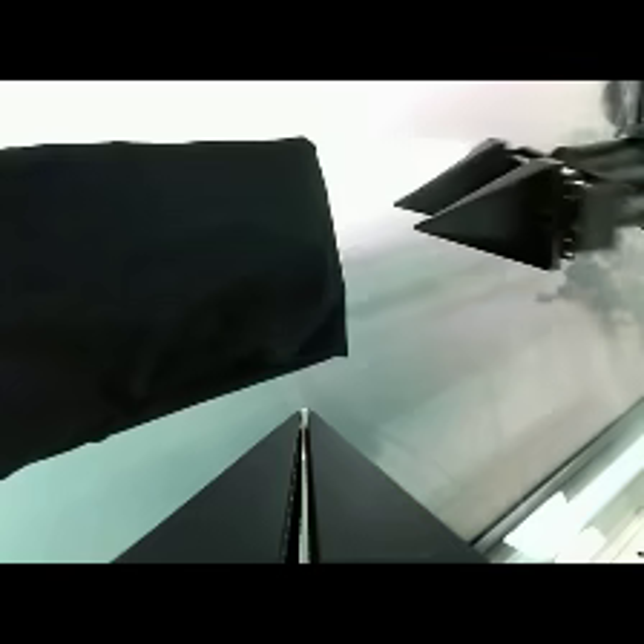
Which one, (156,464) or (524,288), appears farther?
(524,288)

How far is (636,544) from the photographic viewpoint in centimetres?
85.2

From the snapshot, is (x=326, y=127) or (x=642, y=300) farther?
(x=642, y=300)

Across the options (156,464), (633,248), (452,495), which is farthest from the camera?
(633,248)

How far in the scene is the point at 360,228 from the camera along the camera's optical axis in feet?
2.125

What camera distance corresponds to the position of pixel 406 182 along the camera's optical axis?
69.7cm

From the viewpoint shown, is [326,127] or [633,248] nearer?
[326,127]

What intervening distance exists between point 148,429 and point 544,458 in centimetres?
51.1

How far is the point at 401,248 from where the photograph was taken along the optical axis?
682 mm

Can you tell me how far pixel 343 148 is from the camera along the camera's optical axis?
0.644 metres

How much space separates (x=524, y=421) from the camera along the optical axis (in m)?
0.790

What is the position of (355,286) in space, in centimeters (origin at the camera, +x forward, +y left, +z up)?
(63.6, -5.0, 4.3)

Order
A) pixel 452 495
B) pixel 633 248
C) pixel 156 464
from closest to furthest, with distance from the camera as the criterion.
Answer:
pixel 156 464 < pixel 452 495 < pixel 633 248

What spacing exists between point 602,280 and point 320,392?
21.01 inches

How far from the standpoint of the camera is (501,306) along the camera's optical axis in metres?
0.783

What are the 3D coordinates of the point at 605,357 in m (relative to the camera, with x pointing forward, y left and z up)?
(0.922, -0.407, -0.033)

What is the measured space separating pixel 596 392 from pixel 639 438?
0.323ft

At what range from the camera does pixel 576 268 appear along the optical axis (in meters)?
0.896

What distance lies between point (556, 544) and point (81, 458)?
1.814ft

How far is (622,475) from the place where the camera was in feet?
2.901

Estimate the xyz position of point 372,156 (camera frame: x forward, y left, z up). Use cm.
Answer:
(66.7, -7.0, 17.1)

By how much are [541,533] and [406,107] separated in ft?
1.582

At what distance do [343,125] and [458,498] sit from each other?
0.386 meters
